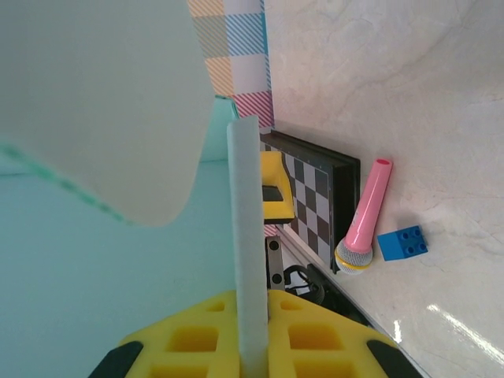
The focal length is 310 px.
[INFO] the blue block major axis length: 47 mm
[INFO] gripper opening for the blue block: 30 mm
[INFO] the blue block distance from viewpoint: 341 mm
